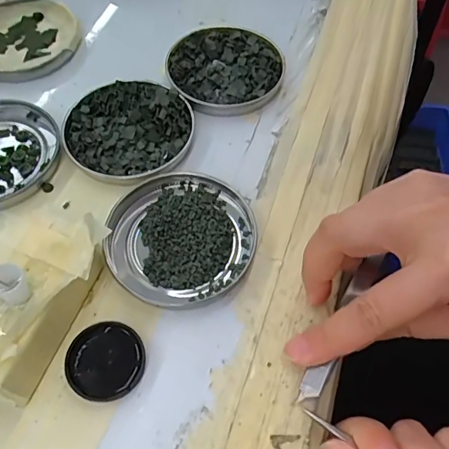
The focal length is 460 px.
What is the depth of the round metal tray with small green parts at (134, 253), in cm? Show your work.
Endpoints: (102, 240), (257, 239)
True size ≈ 8.3 cm
Size in the image = √((257 − 102)² + (240 − 239)²) = 155 px
Depth = focal length × true size ÷ size in the image = 460 × 8.3 ÷ 155 = 24.6 cm
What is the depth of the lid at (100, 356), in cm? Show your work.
Endpoints: (64, 362), (145, 362)
True size ≈ 3.8 cm
Size in the image = 145 − 64 = 81 px
Depth = focal length × true size ÷ size in the image = 460 × 3.8 ÷ 81 = 21.6 cm
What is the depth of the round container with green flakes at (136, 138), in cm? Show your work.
Endpoints: (62, 131), (194, 131)
True size ≈ 8.2 cm
Size in the image = 194 − 62 = 132 px
Depth = focal length × true size ÷ size in the image = 460 × 8.2 ÷ 132 = 28.6 cm
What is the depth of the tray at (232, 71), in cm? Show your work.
Endpoints: (165, 71), (285, 71)
True size ≈ 8.2 cm
Size in the image = 285 − 165 = 120 px
Depth = focal length × true size ÷ size in the image = 460 × 8.2 ÷ 120 = 31.4 cm
